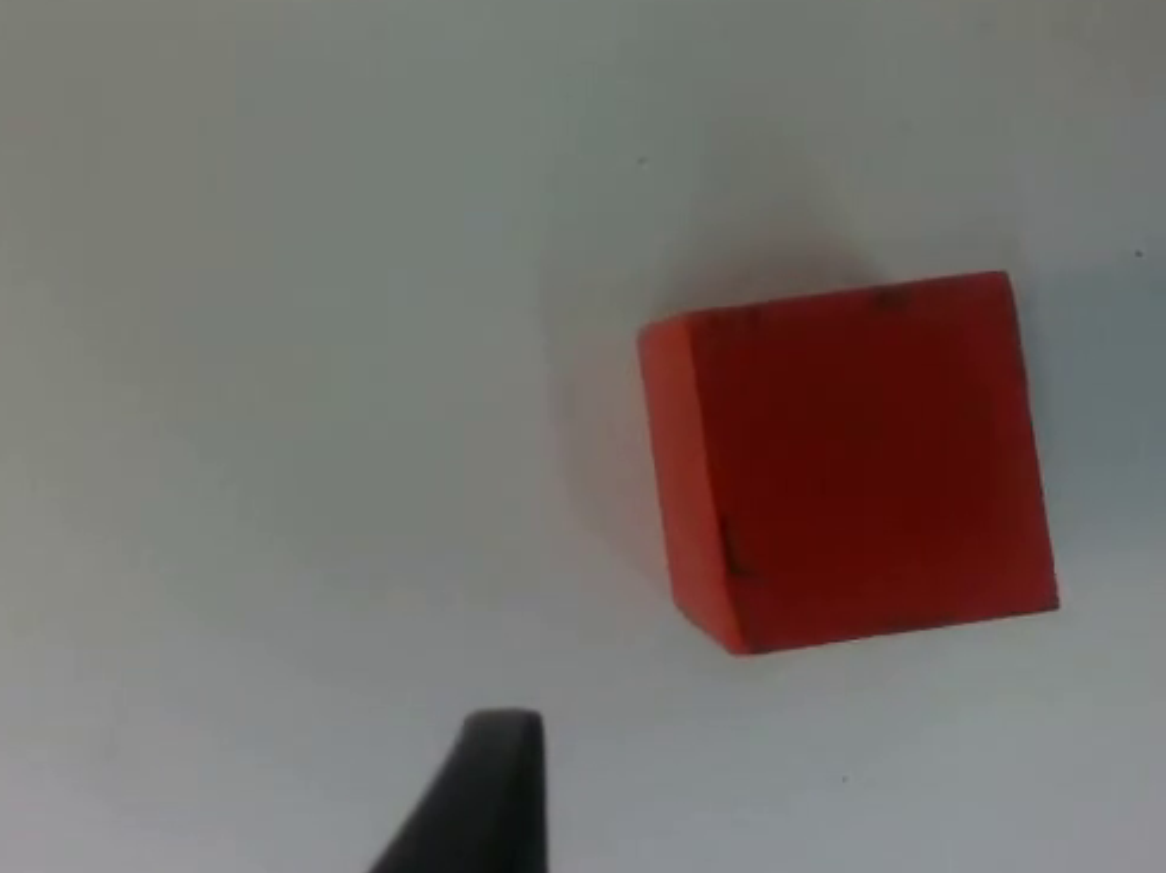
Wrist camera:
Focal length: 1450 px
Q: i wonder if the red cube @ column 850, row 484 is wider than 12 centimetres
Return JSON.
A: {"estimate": false}
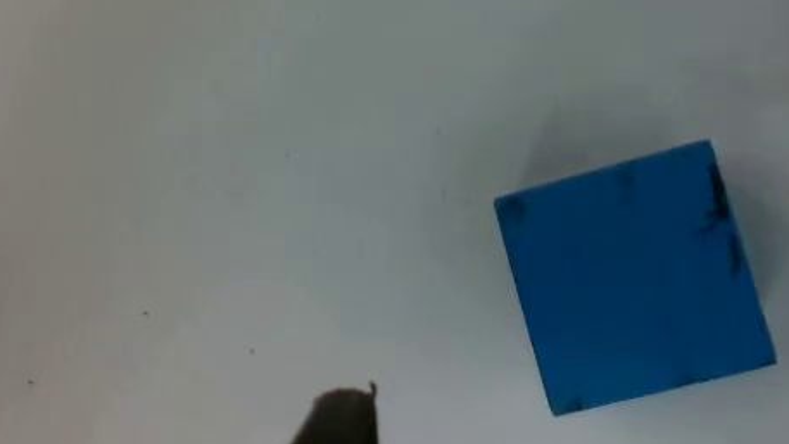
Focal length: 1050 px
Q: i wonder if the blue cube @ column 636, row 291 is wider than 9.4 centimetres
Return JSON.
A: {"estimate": false}
